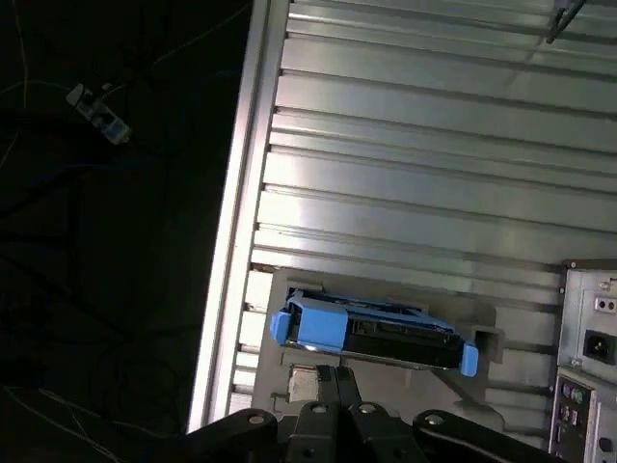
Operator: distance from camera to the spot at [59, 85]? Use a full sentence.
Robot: The estimated depth of the spot at [59, 85] from the camera is 121.9 centimeters.
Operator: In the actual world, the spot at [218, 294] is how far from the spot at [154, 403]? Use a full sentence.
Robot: As the crow flies, the spot at [218, 294] to the spot at [154, 403] is 100.8 centimeters.
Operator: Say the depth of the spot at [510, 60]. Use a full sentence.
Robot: In this image, the depth of the spot at [510, 60] is roughly 38.5 centimeters.
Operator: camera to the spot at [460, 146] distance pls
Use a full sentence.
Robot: From the look of it, the spot at [460, 146] is 38.0 centimeters from the camera.
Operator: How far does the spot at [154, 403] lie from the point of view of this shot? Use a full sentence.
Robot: Measured from the camera, the spot at [154, 403] is 117.8 centimeters away.
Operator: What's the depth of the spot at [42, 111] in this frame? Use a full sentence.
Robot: From the viewpoint of this photo, the spot at [42, 111] is 121.3 centimeters away.
